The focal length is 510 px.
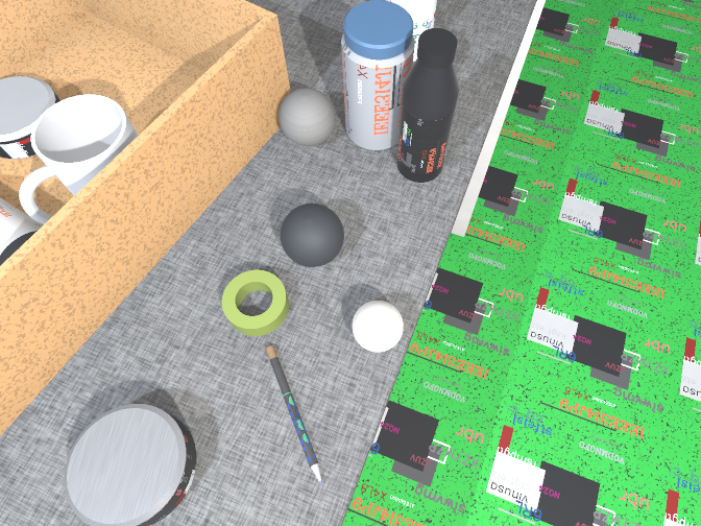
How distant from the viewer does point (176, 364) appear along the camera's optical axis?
44.0 centimetres

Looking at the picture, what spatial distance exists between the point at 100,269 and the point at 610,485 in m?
1.10

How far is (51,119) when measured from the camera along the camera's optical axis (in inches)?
17.16

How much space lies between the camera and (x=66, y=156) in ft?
1.52

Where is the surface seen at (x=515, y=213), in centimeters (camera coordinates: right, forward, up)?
(44.9, 137.5, 13.4)

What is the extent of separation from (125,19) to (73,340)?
1.234 ft

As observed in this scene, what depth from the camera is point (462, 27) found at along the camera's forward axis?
616 mm

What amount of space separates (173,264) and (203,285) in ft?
0.12

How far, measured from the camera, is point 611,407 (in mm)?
1139

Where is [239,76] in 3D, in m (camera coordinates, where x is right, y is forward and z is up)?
(-0.096, 0.453, 0.162)

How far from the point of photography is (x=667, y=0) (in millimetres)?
1744

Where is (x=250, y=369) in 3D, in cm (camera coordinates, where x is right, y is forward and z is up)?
(-8.3, 43.6, -9.0)

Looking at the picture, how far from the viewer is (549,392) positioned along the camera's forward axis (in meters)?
1.16

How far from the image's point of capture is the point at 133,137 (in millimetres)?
434

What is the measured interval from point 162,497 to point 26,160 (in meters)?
0.38

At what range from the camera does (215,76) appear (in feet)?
1.40
